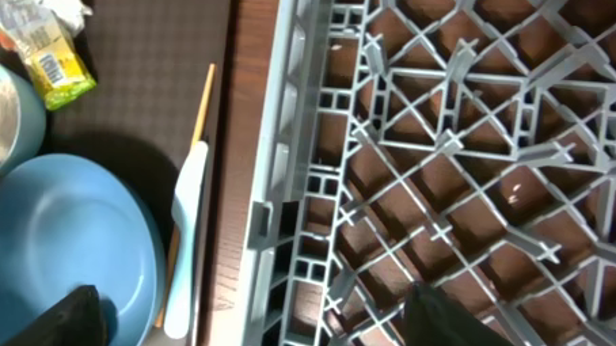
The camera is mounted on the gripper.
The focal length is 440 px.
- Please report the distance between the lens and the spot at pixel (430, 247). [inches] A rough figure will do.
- around 14 in
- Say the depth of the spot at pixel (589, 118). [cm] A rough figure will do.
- around 31 cm
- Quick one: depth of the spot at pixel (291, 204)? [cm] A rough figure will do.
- around 34 cm
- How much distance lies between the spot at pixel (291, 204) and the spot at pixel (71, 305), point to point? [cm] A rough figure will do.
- around 26 cm
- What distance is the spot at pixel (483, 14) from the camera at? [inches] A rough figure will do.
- around 13 in
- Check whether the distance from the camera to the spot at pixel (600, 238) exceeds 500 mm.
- no
